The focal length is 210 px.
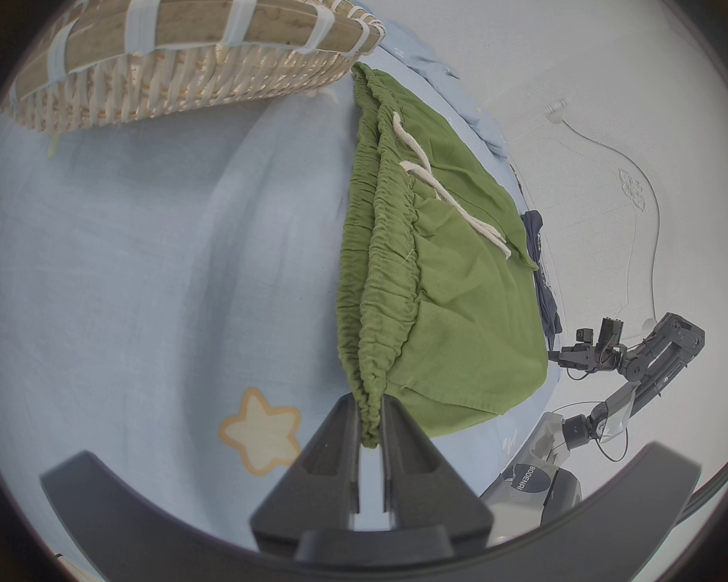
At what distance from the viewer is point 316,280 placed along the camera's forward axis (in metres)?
0.104

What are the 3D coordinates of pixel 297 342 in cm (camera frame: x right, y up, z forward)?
(-3.1, -2.4, 9.2)

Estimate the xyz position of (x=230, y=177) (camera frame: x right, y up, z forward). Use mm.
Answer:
(-68, 58, 85)

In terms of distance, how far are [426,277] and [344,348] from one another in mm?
54

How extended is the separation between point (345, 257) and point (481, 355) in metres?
0.112

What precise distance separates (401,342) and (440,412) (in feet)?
0.235

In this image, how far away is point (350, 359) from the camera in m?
0.090

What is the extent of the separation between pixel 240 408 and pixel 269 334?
0.034m

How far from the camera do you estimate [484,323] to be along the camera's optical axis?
0.450ft

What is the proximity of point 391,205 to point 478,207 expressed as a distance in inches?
6.22

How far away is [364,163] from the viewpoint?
0.125m

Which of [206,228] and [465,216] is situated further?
[465,216]

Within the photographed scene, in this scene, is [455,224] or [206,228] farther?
[455,224]

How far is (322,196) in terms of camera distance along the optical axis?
117 mm

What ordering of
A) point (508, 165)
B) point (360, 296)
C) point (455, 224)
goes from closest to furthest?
1. point (360, 296)
2. point (455, 224)
3. point (508, 165)

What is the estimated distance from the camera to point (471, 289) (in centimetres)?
12.7

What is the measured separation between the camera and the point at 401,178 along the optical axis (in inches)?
4.79

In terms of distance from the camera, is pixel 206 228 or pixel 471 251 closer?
pixel 206 228

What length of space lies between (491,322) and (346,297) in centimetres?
12.1

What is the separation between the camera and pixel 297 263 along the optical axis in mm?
100

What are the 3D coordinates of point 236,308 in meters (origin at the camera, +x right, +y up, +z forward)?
(-0.054, -0.008, 0.079)

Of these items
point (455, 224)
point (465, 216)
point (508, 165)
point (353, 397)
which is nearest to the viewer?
point (353, 397)

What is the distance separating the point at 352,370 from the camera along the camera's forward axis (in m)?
0.088
